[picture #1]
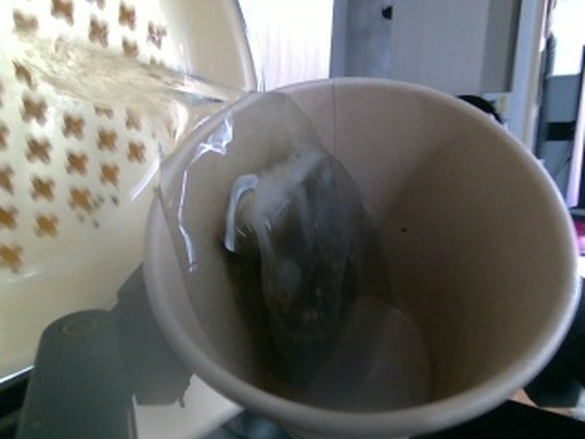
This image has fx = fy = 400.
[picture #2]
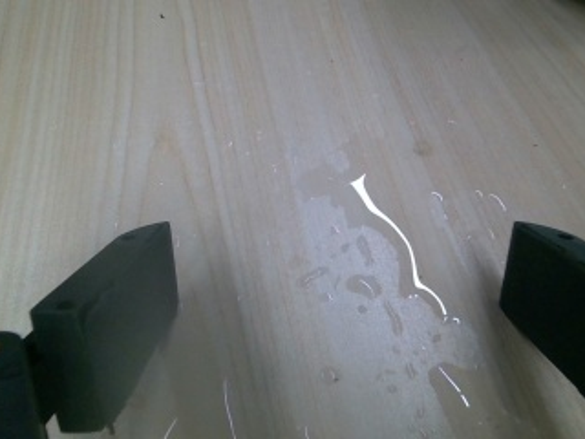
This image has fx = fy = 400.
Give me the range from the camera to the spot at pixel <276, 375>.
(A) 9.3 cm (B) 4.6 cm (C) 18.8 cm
A
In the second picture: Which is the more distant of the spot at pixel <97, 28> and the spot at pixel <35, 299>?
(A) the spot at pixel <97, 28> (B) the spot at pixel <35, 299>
A
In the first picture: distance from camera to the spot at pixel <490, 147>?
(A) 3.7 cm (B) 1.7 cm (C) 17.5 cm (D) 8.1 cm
D
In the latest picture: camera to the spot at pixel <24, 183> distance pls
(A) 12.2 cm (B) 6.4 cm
A
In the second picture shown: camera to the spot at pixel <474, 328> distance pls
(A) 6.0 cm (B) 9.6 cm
B
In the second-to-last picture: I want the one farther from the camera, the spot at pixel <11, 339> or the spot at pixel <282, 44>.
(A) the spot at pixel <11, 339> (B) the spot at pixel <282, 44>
B
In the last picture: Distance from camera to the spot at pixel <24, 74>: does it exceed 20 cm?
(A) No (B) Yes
A
